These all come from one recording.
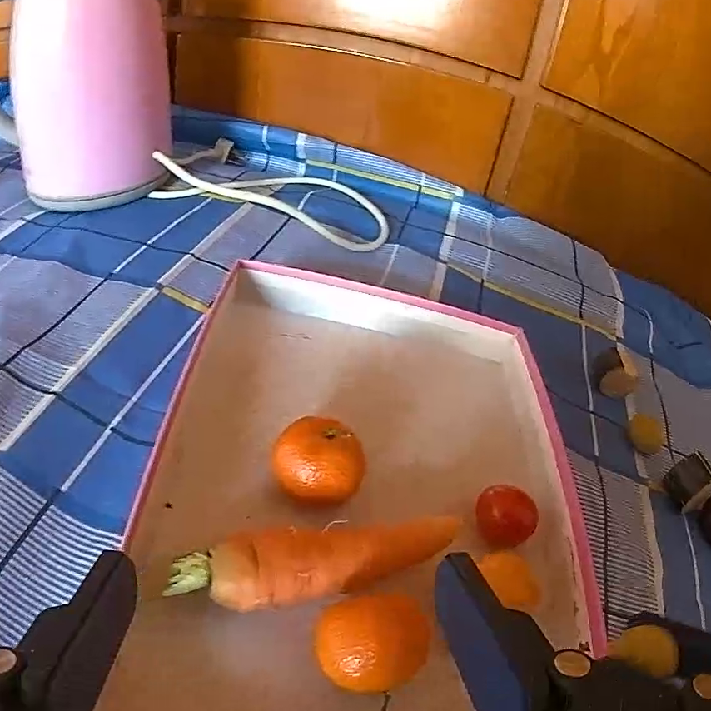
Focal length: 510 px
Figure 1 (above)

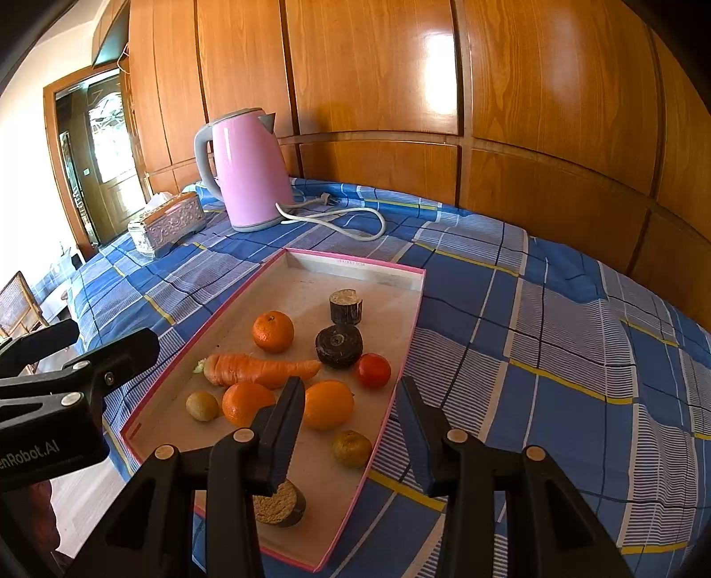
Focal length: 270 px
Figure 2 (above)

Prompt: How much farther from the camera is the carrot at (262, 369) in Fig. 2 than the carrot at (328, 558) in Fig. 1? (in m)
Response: 0.03

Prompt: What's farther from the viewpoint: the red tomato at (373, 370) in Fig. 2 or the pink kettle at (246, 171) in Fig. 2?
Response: pink kettle

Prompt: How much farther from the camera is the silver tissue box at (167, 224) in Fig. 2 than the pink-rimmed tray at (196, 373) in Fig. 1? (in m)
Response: 0.24

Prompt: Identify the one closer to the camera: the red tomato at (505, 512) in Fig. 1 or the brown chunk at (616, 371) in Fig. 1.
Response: red tomato

